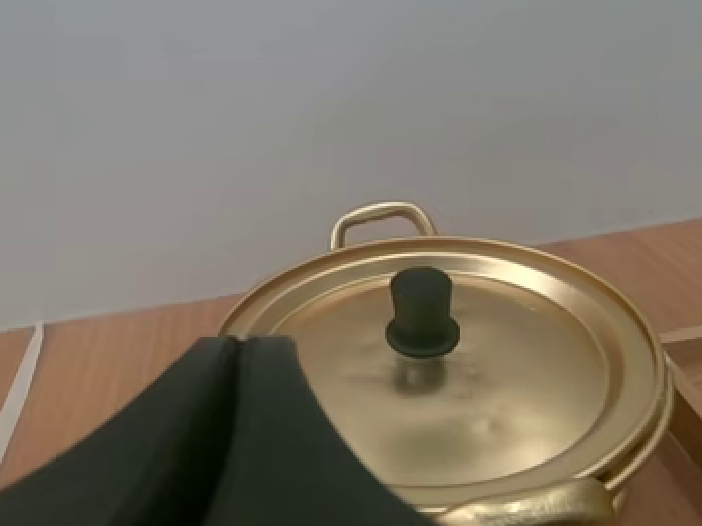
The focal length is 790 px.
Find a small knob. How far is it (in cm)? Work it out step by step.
Location: (424, 331)
Endpoints: (422, 267), (422, 357)
Apparent span = 357 - 267 = 90 px
Real span ≈ 3.3 cm
Distance = focal length * real span / apparent span = 790 * 3.3 / 90 = 29.0 cm
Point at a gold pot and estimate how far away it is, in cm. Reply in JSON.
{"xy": [513, 432], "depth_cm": 25.4}
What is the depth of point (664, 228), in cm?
52.0
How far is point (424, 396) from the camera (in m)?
0.273
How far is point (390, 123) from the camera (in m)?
0.483
